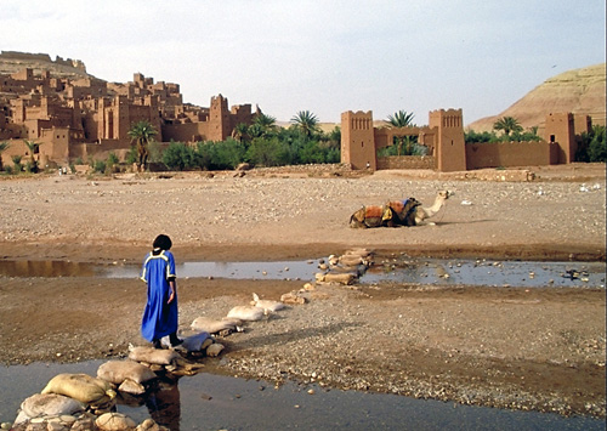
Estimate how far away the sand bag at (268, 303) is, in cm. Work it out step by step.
Opposite edges: (252, 296), (284, 307)
True size ≈ 42.1 cm
Size in the image = √((284 − 252)² + (307 − 296)²) = 34 px
Focal length ≈ 650 px
Depth = focal length × true size / size in the image = 650 × 42.1 / 34 = 804.9 cm
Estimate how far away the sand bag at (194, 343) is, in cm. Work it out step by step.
Opposite edges: (181, 346), (211, 337)
True size ≈ 32.5 cm
Size in the image = √((211 − 181)² + (346 − 337)²) = 31 px
Depth = focal length × true size / size in the image = 650 × 32.5 / 31 = 681.5 cm
